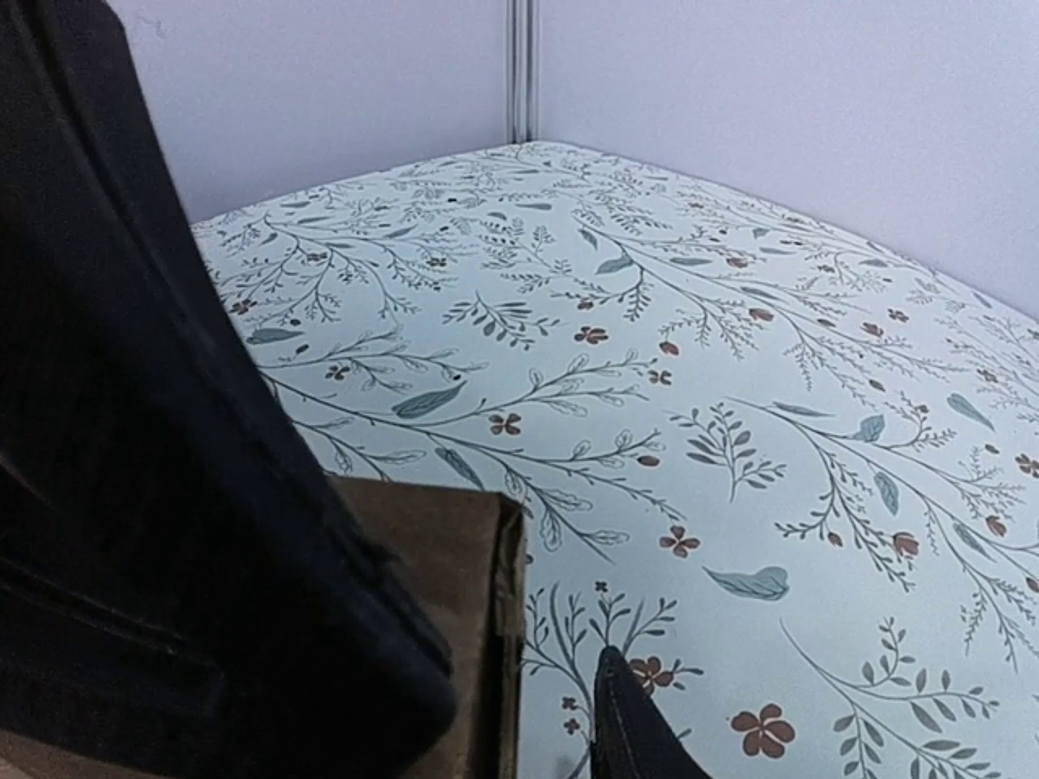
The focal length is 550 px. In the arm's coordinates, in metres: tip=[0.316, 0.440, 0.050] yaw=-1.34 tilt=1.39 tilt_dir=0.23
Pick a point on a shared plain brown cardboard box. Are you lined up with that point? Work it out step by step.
Shared plain brown cardboard box: at (460, 544)
Going straight down, the gripper lands at: (528, 671)
Error right in the image ≈ -0.007 m
Error up in the image ≈ -0.004 m
Image right, in the arm's axes = (cos(yaw), sin(yaw)) = (cos(-1.34), sin(-1.34)) = (0.229, -0.973)
Image up, in the arm's axes = (-sin(yaw), cos(yaw)) = (0.973, 0.229)
Move = error right × image right + error up × image up = -0.007 × (0.229, -0.973) + (-0.004) × (0.973, 0.229) = (-0.005, 0.006) m
New position = tip + move = (0.316, 0.440) + (-0.005, 0.006) = (0.311, 0.446) m
Length of the move = √((-0.005)² + 0.006²) = 0.008 m
Lined up (within 0.02 m)? 0.008 < 0.02, so yes
